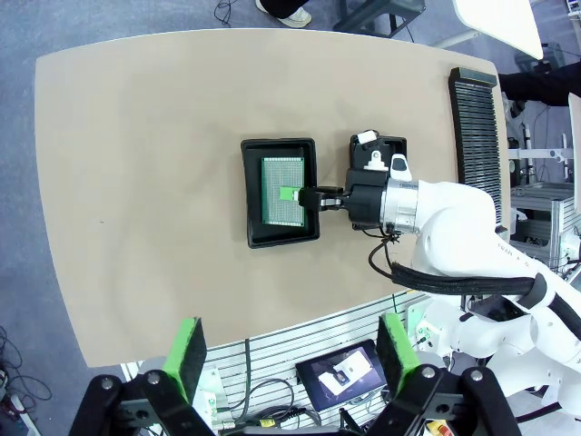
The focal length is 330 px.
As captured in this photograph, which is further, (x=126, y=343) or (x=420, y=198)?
(x=126, y=343)

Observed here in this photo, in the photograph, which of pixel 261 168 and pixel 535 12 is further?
pixel 535 12

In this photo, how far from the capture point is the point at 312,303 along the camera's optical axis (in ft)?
2.186

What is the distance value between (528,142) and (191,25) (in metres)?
2.699

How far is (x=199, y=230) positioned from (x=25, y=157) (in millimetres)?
1195

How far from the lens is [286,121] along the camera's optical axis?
59.5 centimetres

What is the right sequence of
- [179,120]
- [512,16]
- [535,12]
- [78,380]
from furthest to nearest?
[535,12] → [78,380] → [512,16] → [179,120]

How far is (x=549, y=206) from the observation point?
54.06 inches

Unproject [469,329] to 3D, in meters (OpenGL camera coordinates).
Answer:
(0.512, -0.307, -0.803)

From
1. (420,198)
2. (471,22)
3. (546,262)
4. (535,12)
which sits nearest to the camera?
(420,198)

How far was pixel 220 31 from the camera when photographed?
526 millimetres

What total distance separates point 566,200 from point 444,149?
4.199ft

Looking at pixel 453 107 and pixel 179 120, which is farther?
pixel 453 107

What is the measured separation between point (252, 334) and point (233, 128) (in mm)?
399

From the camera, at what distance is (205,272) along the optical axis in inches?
22.80

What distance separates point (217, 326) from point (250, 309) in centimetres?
7.3

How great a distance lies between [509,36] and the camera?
832 millimetres

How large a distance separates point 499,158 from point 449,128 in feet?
0.716

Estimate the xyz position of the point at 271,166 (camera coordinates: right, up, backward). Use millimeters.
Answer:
(-34, 99, -583)

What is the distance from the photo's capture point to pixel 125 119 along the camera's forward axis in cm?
49.3

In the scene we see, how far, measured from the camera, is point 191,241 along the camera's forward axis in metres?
0.563

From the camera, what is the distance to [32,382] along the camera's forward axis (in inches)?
46.82

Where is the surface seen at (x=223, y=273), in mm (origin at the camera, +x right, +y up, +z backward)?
(-123, -96, -591)
